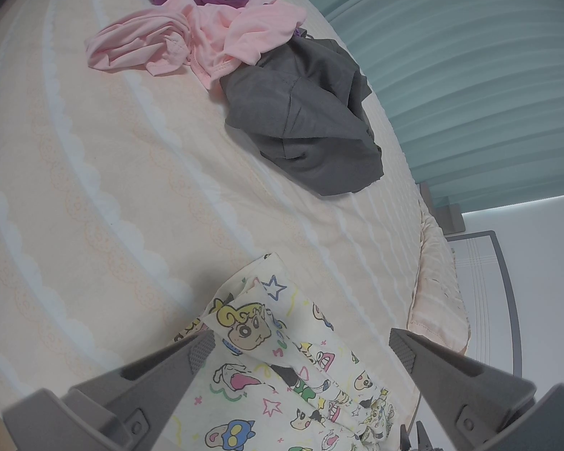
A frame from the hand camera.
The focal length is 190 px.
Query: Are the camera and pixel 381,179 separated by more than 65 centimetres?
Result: no
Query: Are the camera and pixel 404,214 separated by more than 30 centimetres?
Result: yes
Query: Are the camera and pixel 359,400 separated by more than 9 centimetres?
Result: yes
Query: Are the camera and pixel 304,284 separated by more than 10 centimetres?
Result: yes
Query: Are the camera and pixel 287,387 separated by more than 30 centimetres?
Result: no
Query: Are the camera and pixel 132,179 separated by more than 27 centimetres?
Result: no
